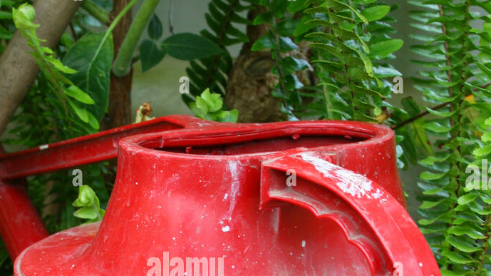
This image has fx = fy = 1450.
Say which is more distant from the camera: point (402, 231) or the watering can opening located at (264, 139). The watering can opening located at (264, 139).
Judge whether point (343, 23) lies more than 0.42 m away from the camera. Yep.
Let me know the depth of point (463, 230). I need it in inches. About 38.1 in.
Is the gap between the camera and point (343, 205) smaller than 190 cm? Yep.
